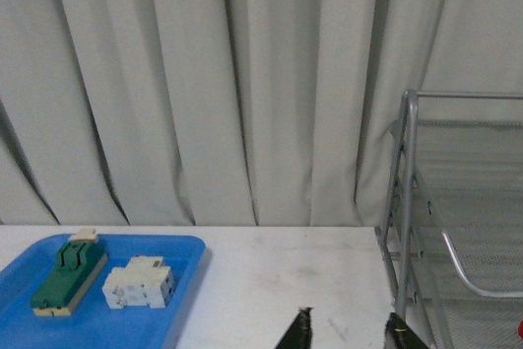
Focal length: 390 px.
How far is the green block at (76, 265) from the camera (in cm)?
51.7
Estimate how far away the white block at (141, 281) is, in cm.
47.5
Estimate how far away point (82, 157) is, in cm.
59.3
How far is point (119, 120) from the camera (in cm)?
55.8
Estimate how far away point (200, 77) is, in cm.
51.6
